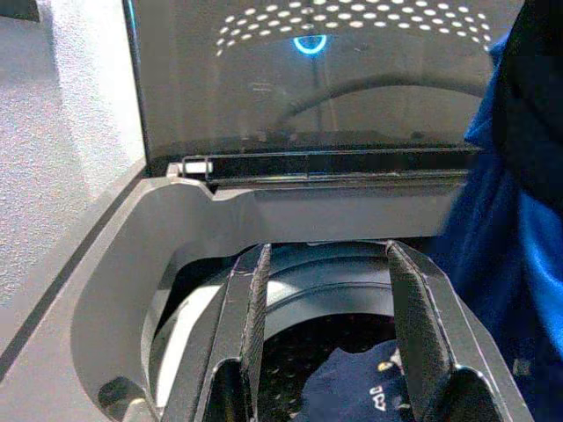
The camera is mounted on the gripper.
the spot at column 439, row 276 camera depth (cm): 8
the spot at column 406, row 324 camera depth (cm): 9
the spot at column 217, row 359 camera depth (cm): 7
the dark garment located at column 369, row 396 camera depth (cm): 32
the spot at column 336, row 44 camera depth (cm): 35
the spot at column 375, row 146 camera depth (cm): 38
